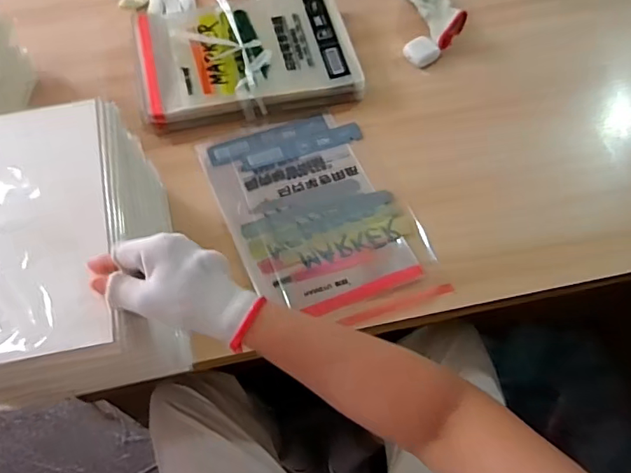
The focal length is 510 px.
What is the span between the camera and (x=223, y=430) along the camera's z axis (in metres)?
0.646

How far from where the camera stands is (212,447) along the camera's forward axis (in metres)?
0.626

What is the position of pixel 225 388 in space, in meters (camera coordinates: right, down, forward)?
(-0.135, 0.227, 0.736)

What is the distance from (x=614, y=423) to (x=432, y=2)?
847mm

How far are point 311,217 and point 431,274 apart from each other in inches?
7.03

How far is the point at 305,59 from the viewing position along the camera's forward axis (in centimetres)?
81.6

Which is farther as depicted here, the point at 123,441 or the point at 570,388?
the point at 123,441

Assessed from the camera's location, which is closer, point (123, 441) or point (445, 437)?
point (445, 437)

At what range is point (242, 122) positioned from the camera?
78.0cm

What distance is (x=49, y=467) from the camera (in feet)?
4.007

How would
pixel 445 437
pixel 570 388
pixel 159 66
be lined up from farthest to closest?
pixel 570 388 > pixel 159 66 > pixel 445 437

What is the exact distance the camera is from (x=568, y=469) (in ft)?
1.058

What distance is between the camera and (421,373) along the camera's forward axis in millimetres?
399

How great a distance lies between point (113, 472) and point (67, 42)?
101.6cm

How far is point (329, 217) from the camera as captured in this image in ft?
2.324

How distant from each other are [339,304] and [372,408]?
0.263 metres

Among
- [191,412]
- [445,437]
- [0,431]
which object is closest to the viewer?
[445,437]

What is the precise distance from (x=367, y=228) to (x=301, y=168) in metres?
0.136

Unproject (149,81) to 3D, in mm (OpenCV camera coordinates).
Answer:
(-251, -232, 767)

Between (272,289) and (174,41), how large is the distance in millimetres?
444

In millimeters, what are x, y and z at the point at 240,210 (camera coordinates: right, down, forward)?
(-106, -35, 708)

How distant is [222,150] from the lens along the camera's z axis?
76.3 centimetres

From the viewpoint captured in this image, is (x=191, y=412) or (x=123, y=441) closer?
(x=191, y=412)
